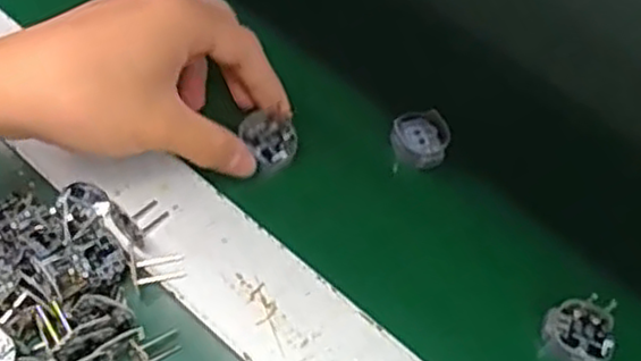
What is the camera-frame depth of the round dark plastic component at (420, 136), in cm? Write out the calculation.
Edge pixels: (389, 139), (451, 139)
Real span across the line of sight ≈ 3.1 cm
Apparent span = 451 − 389 = 62 px
Focal length ≈ 810 px
Depth = focal length × real span / apparent span = 810 × 3.1 / 62 = 40.5 cm
